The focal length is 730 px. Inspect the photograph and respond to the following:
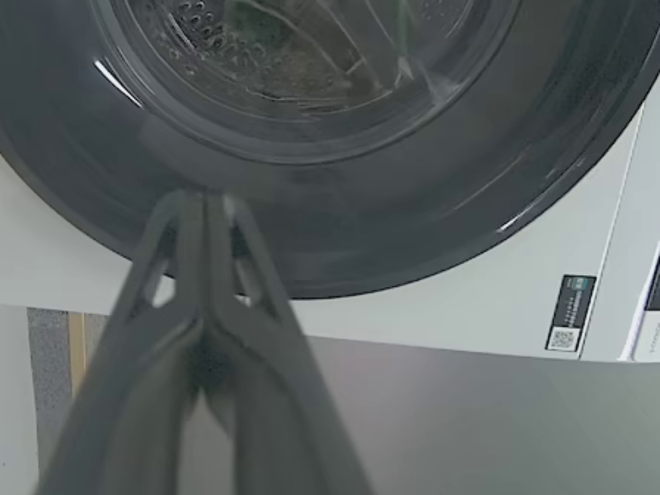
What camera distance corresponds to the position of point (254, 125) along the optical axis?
53.3cm

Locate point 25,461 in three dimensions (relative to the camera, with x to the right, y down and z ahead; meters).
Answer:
(-0.614, 0.439, 1.475)

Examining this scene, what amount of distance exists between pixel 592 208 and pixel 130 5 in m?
0.371

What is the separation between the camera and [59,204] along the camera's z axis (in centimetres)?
50.9

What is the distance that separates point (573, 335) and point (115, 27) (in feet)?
1.400

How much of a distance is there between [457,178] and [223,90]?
0.590ft

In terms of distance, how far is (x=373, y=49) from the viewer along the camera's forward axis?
51.7 centimetres

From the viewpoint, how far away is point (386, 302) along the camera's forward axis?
58.7 cm

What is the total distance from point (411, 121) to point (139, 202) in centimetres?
20.4

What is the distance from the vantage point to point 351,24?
1.690 ft

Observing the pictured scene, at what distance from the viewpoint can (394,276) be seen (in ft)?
1.782

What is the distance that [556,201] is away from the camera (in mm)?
526

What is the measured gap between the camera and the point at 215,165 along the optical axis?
53.2cm

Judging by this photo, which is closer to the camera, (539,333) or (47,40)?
(47,40)

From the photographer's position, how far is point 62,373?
1.443 metres

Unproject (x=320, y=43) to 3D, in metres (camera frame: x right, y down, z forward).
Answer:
(-0.005, -0.148, 0.521)

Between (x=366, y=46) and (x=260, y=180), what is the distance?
0.125 m

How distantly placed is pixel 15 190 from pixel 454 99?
340mm

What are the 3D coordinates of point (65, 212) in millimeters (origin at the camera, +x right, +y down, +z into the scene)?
(-192, -23, 514)
